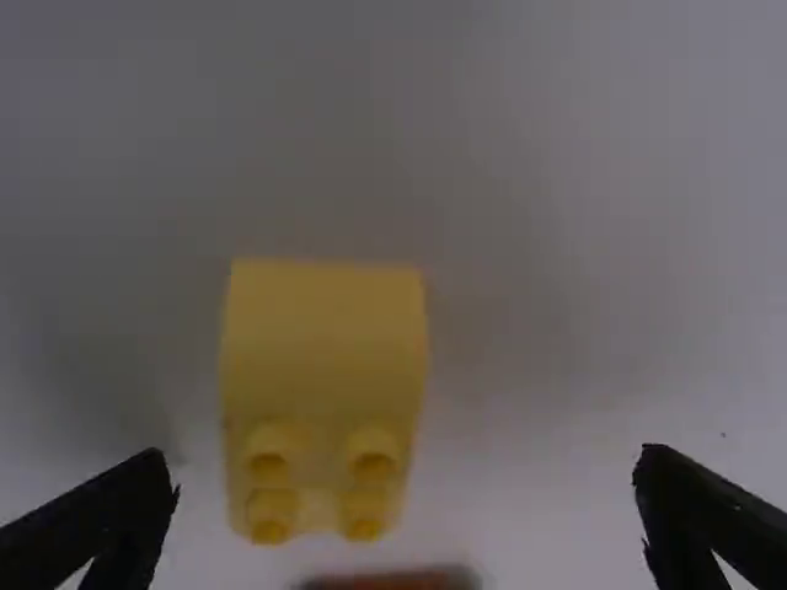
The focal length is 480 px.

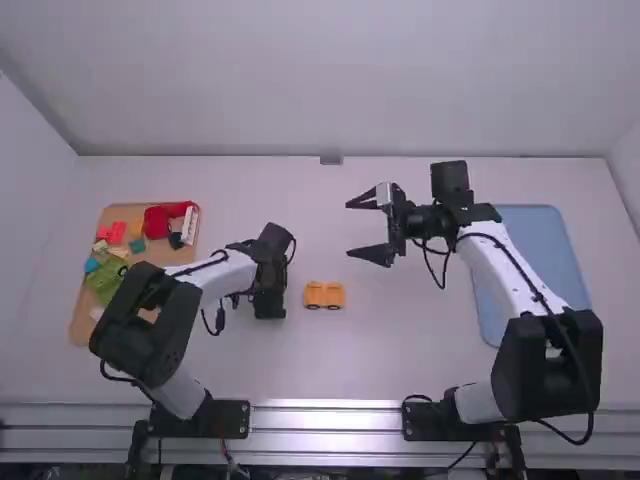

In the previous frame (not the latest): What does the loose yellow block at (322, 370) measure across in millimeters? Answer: 30 millimeters.
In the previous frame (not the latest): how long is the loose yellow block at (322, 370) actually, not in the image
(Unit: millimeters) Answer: 50 millimeters.
